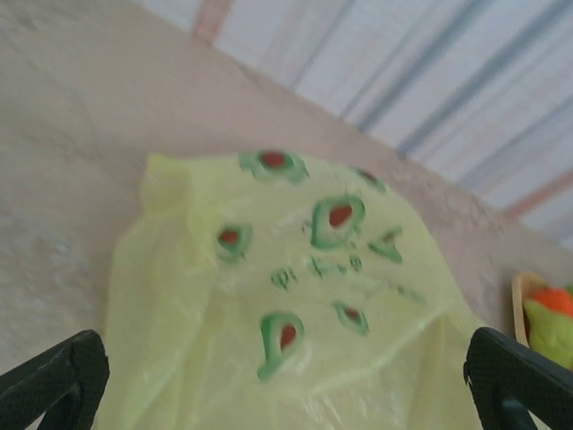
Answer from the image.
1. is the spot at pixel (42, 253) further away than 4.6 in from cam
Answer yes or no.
Yes.
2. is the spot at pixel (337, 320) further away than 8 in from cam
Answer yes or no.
Yes.
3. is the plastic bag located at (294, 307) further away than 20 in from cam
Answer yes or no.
No.
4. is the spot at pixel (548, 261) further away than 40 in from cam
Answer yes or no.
No.
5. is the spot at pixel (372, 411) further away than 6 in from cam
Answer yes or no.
Yes.
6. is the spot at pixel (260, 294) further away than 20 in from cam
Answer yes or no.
No.
